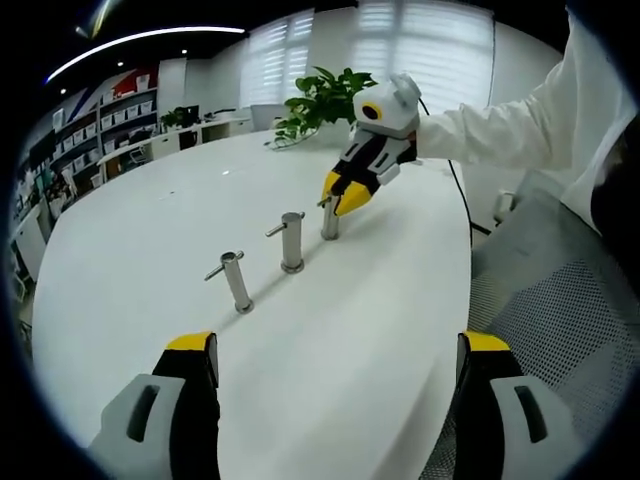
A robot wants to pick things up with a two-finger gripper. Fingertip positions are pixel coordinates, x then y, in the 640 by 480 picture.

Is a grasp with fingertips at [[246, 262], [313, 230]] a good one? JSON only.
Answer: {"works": true}

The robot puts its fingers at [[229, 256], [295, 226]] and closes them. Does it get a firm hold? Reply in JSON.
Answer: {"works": false, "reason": "slips"}

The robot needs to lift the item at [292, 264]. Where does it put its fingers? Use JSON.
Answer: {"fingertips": [[271, 240], [311, 240]]}

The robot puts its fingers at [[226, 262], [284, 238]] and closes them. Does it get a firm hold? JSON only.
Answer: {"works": false, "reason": "misses"}

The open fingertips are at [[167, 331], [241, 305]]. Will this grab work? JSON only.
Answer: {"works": false, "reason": "misses"}

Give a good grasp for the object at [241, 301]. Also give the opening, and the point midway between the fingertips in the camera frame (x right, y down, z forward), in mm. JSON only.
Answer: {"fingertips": [[204, 298], [255, 273]], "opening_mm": 52, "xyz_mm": [-88, 35, 163]}

